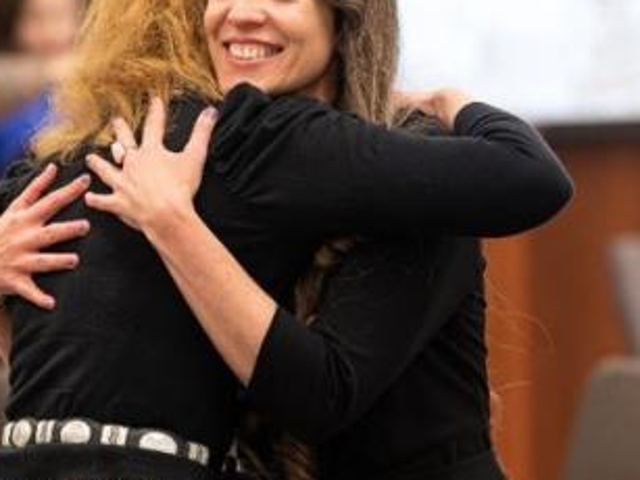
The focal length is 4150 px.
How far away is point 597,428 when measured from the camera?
7028mm

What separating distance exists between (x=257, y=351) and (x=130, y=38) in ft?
1.65

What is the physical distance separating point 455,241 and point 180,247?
1.27 ft

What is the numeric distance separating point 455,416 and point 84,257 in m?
0.46

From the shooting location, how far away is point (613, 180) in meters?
12.7

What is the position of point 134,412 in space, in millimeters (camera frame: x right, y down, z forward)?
(-185, 171, 4136)

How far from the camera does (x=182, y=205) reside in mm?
4115

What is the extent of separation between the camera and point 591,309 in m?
12.7

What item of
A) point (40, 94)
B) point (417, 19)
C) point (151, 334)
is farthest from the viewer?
point (417, 19)

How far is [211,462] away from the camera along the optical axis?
4.25 m

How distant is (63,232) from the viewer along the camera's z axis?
431 centimetres

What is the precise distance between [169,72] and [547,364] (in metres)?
8.11

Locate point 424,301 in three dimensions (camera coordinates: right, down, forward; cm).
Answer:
(11, 6, 428)

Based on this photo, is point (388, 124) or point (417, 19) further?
point (417, 19)

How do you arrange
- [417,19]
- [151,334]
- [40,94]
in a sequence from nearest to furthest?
1. [151,334]
2. [40,94]
3. [417,19]

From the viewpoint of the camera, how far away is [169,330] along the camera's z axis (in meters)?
4.17

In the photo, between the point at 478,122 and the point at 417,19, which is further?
the point at 417,19

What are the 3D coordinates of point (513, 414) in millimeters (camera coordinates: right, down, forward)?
(373, 335, 8004)

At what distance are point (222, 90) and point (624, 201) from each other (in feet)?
27.3

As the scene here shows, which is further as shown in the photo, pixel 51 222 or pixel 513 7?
pixel 513 7

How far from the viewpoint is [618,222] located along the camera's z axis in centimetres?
1269

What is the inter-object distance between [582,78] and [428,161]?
324 inches

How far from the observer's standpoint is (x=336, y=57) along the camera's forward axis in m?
4.47
